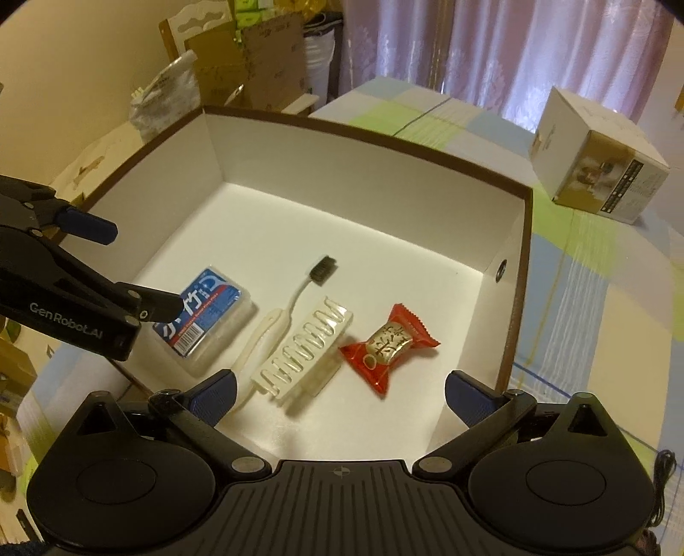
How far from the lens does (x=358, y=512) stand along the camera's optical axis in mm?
45

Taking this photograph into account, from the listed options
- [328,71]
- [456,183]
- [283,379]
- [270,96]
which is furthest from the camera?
[328,71]

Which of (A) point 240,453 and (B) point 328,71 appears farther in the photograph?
(B) point 328,71

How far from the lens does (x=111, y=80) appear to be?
91.9cm

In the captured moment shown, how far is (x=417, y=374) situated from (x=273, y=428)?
0.415ft

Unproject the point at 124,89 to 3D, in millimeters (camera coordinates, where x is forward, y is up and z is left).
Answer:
(1007, 980, 1015)

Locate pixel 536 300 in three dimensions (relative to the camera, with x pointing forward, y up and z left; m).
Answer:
(0.292, -0.003, -0.207)

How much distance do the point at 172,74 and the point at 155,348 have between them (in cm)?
94.8

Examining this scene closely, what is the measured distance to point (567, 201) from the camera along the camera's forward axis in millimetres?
358

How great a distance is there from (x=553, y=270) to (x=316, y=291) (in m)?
0.272

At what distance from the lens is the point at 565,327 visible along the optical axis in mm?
275

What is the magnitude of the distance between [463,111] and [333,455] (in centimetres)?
58.3

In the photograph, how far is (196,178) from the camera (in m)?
0.336

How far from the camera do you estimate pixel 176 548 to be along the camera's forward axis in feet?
0.106

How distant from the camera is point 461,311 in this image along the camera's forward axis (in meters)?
0.287

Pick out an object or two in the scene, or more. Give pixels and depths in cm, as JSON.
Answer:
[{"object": "container", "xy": [364, 171], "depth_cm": 27.6}, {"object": "hair clip", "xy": [306, 351], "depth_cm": 22.6}, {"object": "candy", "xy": [388, 344], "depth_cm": 24.2}, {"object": "floss pick case", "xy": [205, 319], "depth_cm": 25.0}, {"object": "toothbrush", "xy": [282, 325], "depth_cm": 27.2}]

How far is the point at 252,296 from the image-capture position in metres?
0.297

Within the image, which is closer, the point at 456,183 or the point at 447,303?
the point at 456,183
